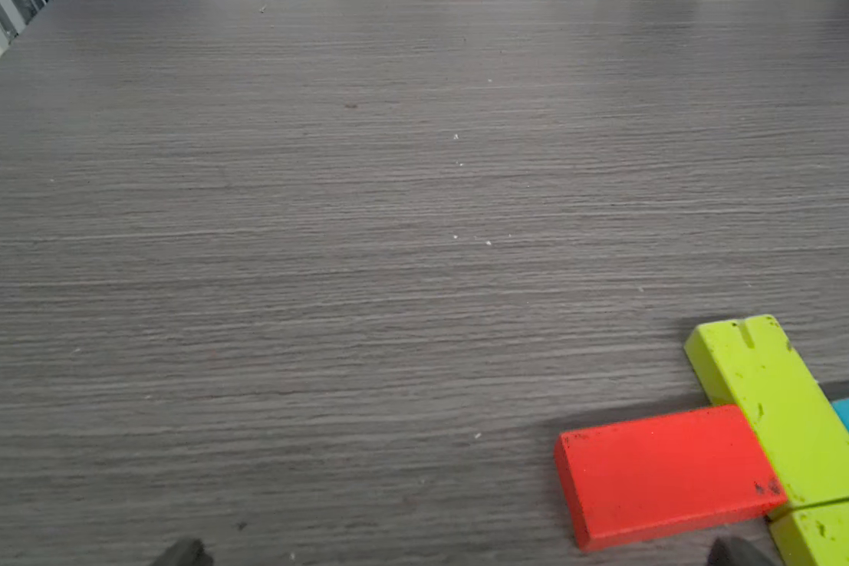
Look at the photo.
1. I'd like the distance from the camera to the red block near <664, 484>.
153 mm
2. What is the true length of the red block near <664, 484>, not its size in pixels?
65 mm
